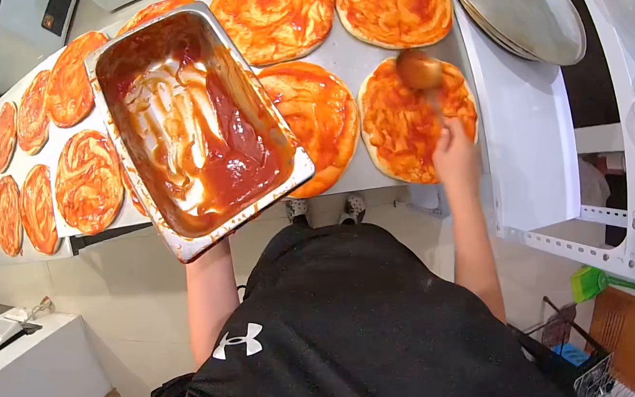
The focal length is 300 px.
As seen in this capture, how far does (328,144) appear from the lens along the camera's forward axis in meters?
0.49

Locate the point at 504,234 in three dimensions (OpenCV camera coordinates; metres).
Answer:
(0.362, 0.068, 0.489)

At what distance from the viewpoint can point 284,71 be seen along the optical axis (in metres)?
0.48

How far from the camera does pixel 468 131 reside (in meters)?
0.49

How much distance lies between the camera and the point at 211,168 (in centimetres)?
31.4

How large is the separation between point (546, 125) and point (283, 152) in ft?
1.84

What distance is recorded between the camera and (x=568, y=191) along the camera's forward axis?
48.1cm

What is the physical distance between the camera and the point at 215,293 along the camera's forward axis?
323 millimetres

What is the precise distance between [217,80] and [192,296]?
0.26m

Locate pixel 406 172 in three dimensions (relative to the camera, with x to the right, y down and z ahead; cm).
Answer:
(15.5, -4.6, 49.8)

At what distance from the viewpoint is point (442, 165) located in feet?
1.22

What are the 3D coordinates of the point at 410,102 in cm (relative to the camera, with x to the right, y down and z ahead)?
(16.5, -17.4, 49.3)

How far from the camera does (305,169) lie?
11.19 inches

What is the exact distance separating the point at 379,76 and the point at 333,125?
4.86 inches

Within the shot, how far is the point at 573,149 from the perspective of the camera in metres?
0.48
